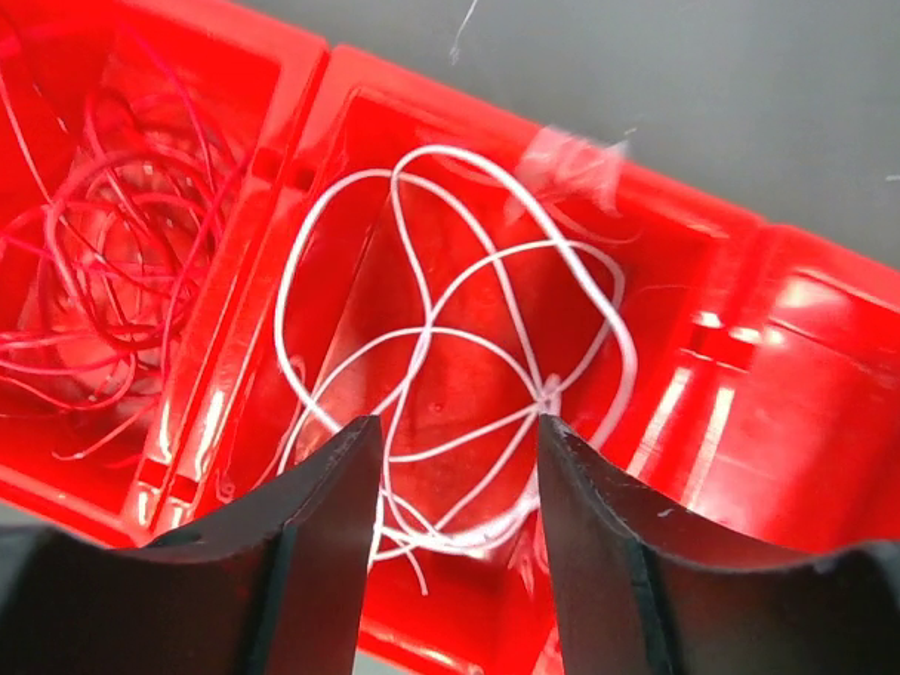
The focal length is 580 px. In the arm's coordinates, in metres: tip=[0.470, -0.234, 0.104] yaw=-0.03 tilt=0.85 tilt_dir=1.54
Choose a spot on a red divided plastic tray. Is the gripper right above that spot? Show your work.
Red divided plastic tray: pixel (767, 418)
Spot straight below the gripper: (459, 401)
Error right in the picture ~ 0.120 m
Error up in the picture ~ -0.007 m
Picture right, in the arm's axes = (cos(yaw), sin(yaw)) = (cos(-0.03), sin(-0.03)) = (1.000, -0.030)
Picture up, in the arm's axes = (-sin(yaw), cos(yaw)) = (0.030, 1.000)
Move = error right * picture right + error up * picture up = 0.120 * (1.000, -0.030) + (-0.007) * (0.030, 1.000) = (0.120, -0.011) m
New position = tip + move = (0.470, -0.234) + (0.120, -0.011) = (0.590, -0.245) m
Length of the move = sqrt(0.120**2 + (-0.011)**2) = 0.121 m
Lined up (within 0.02 m)? 0.121 >= 0.02, so no
